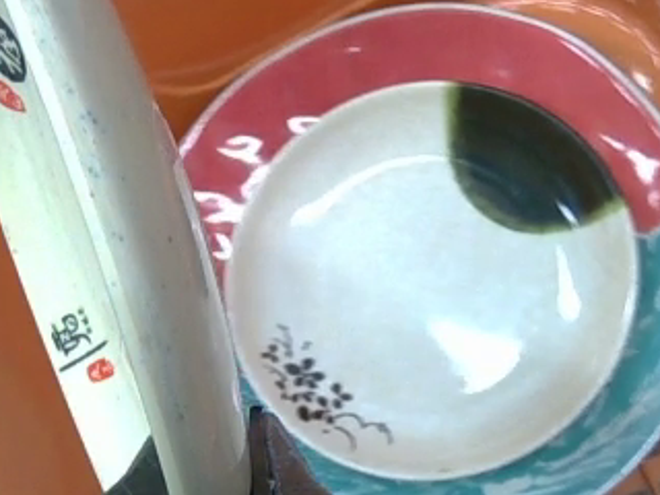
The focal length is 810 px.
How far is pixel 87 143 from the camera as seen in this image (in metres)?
0.086

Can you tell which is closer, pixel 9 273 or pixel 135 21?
pixel 9 273

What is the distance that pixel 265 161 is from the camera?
33.9 centimetres

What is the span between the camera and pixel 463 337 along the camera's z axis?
1.008 feet

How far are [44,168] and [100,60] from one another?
4.07 inches

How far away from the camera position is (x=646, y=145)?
0.300 m

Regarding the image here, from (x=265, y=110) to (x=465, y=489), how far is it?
17.0cm

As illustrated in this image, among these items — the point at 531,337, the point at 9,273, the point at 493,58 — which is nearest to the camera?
the point at 9,273

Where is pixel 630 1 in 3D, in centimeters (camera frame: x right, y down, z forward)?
(11.3, -9.3, 33.3)

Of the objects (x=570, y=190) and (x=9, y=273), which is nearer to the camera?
(x=9, y=273)

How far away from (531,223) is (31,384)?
0.187m

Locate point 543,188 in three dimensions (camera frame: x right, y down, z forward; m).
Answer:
(0.076, -0.021, 0.308)

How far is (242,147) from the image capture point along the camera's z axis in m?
0.343

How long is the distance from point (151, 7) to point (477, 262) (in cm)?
15.2

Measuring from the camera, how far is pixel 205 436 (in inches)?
3.72

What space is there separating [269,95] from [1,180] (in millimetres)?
161

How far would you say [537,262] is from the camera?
12.02 inches

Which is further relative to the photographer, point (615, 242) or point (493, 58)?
point (493, 58)

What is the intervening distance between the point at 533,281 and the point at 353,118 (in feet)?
0.306

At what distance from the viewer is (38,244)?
0.663 ft

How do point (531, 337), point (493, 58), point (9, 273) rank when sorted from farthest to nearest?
point (493, 58) > point (531, 337) > point (9, 273)

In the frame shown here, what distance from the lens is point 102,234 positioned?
0.283 feet

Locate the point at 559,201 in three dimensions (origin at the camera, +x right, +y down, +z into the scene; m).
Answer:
(0.082, -0.016, 0.305)
